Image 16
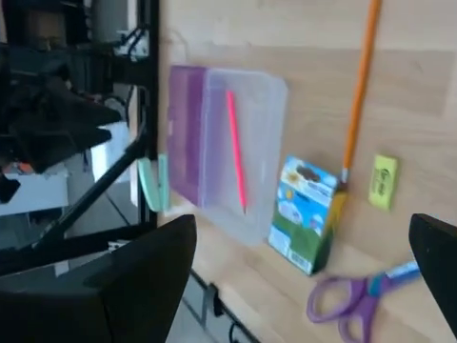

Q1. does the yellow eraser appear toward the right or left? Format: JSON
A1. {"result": "right"}

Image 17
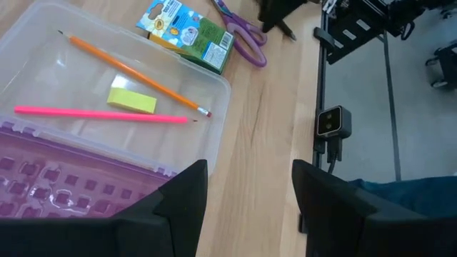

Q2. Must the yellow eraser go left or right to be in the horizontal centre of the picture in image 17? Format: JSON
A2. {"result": "right"}

